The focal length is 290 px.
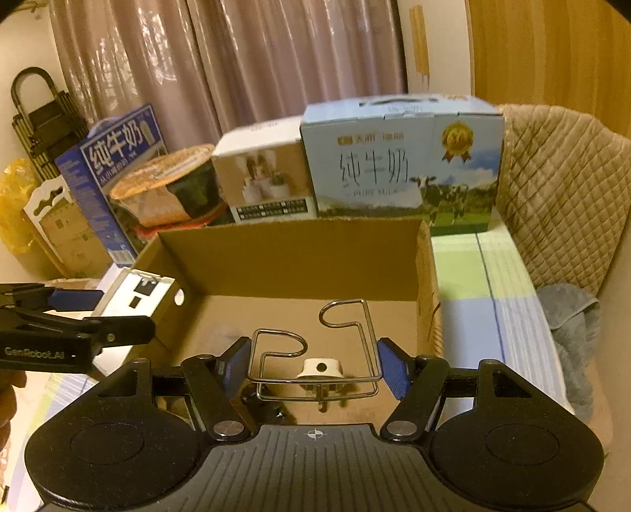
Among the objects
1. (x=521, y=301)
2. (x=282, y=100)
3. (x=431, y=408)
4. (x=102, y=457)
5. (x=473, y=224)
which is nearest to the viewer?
(x=102, y=457)

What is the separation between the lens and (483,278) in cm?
36.5

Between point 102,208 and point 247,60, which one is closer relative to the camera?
point 102,208

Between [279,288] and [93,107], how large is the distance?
186.1 centimetres

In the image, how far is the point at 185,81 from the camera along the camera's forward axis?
1.122 meters

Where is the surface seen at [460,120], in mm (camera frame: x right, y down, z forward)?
(182, -192, 304)

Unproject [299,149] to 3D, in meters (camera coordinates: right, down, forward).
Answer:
(-0.021, -0.160, 0.360)

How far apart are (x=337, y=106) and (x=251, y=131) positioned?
0.135 meters

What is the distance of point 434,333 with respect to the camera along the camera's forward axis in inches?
7.63

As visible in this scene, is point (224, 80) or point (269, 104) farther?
point (269, 104)

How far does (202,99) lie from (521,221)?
4.546 feet

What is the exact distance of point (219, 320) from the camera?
1.306 ft

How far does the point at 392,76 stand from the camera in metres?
1.034

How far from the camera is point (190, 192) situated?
15.76 inches

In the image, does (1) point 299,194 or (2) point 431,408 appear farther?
(1) point 299,194

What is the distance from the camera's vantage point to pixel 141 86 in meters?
1.123

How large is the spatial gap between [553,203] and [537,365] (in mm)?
355

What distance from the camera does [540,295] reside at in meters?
0.530

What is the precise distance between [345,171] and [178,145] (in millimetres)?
1376

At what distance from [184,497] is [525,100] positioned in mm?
626

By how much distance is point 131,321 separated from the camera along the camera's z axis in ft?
0.502

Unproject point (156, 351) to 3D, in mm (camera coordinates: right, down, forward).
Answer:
(-214, 106, 344)

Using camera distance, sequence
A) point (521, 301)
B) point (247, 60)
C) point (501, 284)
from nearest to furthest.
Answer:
point (521, 301) < point (501, 284) < point (247, 60)
